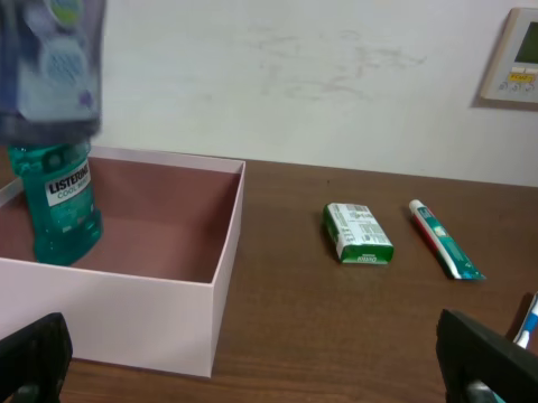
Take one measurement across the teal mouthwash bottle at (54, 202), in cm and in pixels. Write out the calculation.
True size ≈ 5.6 cm
Edge pixels: (29, 207), (93, 196)
Apparent size = √((93 - 29)² + (207 - 196)²) = 65 px
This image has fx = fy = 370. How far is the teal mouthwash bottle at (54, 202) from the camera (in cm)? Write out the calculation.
Distance from the camera = focal length × true size / apparent size = 370 × 5.6 / 65 = 31.9 cm
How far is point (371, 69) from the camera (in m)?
0.548
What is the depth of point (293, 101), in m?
0.579
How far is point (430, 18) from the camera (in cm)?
50.7
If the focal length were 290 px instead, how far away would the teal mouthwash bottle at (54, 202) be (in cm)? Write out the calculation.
Distance from the camera = focal length × true size / apparent size = 290 × 5.6 / 65 = 25.0 cm
